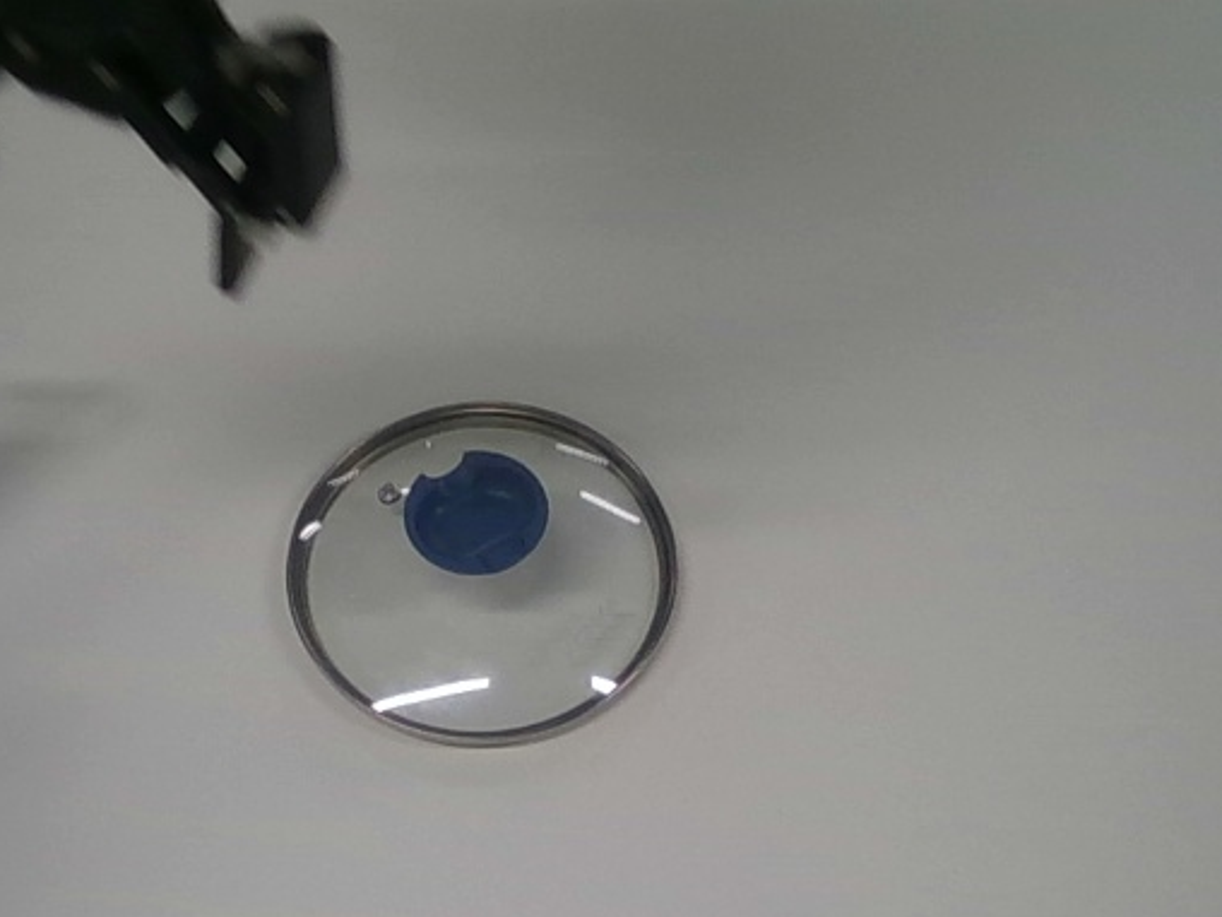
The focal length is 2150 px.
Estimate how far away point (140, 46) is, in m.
0.606
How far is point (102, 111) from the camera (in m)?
0.635
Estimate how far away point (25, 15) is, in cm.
57.2
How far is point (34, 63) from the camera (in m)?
0.626
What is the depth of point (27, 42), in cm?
60.8
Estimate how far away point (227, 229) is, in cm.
66.4
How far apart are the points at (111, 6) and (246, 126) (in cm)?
8.3
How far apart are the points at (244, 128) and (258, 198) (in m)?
0.021
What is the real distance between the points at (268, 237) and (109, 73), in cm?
8.6
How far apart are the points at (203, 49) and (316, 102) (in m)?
0.037
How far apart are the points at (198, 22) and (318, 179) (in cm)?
6.4
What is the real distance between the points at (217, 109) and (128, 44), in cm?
3.9
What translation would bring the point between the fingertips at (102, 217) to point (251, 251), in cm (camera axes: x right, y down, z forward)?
5.2, 1.6, -2.0
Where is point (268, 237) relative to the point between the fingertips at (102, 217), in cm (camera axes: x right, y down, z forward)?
5.6, 0.9, -1.4
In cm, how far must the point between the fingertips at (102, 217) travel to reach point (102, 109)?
6.6
